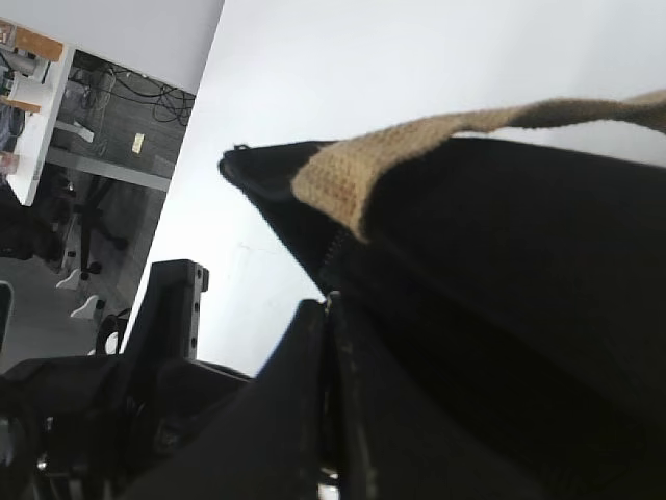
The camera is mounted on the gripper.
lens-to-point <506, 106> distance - 26.1 cm
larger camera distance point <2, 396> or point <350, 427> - point <2, 396>
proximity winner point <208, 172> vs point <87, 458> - point <87, 458>
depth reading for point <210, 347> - 45.1 cm
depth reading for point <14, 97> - 109.8 cm
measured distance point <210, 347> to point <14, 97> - 94.9 cm
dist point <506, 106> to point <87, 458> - 23.3 cm
